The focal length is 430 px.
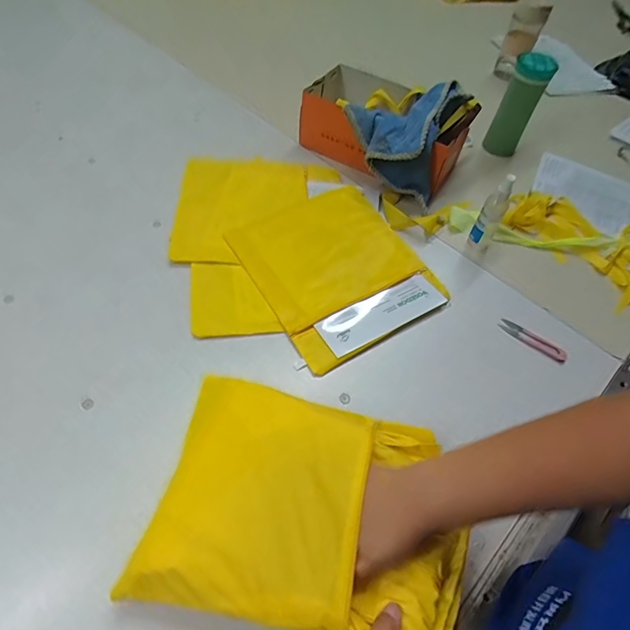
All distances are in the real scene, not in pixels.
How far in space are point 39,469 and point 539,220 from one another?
878mm

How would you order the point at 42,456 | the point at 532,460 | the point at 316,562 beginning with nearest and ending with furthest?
the point at 532,460 < the point at 316,562 < the point at 42,456

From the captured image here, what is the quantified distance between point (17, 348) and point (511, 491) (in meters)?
0.610

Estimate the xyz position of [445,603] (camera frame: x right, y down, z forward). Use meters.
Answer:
(0.122, 0.269, 0.405)

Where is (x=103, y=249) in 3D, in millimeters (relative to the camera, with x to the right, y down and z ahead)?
(-335, -103, 690)

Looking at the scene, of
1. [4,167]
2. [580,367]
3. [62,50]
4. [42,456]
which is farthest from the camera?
[62,50]

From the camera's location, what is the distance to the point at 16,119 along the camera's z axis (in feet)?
2.931

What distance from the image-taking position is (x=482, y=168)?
3.220 ft

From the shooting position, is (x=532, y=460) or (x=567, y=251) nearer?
(x=532, y=460)

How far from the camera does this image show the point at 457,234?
0.784 m

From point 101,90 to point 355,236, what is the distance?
2.313ft

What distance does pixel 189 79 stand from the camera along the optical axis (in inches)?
38.40

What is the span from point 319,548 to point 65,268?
0.554 metres

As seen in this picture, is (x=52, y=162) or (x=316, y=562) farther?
(x=52, y=162)

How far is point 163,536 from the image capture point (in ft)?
1.357

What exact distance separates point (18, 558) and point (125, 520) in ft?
0.330

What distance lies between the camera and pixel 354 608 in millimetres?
385

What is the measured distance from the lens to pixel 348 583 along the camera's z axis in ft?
1.225

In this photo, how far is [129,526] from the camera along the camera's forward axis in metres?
0.470

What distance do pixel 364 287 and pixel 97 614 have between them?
51.0 cm

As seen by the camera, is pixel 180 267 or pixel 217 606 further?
pixel 180 267

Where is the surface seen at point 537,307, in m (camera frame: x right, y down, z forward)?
(0.355, -0.013, 0.693)

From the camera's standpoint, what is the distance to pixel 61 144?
84.5 cm
